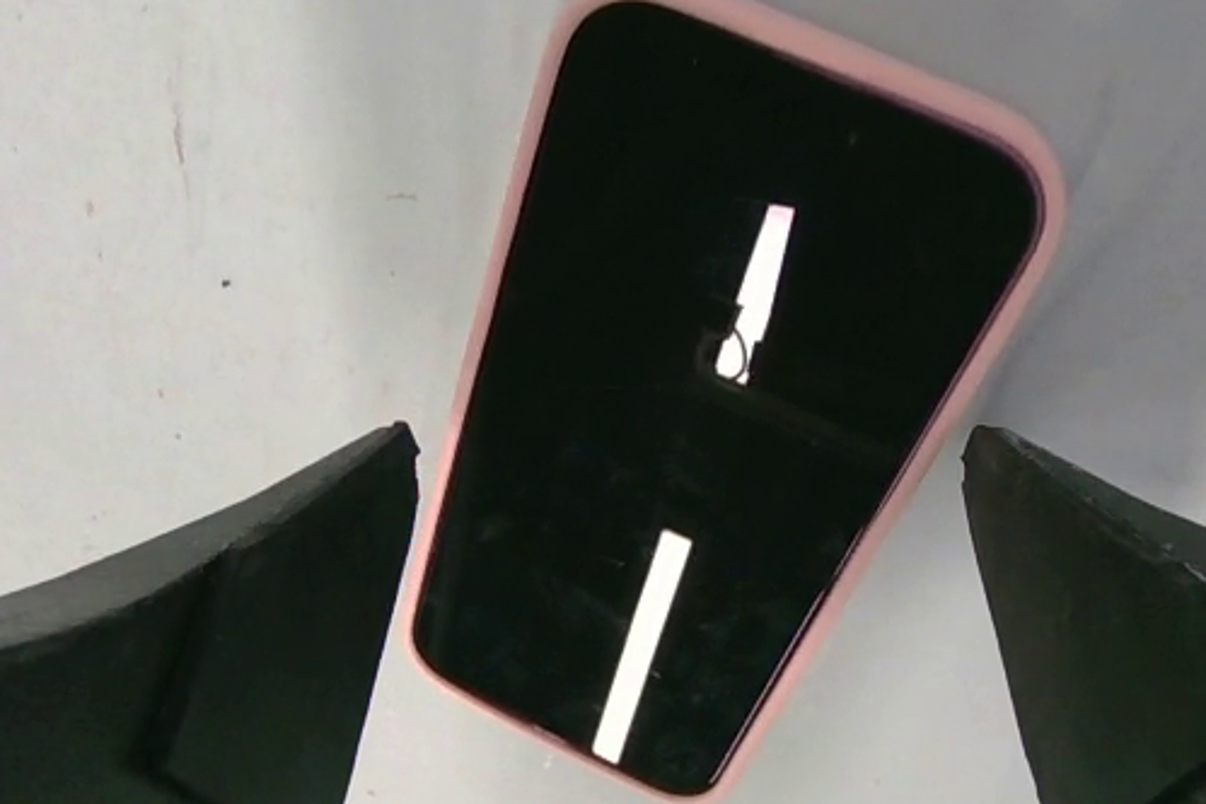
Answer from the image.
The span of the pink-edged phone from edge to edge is 8 centimeters.
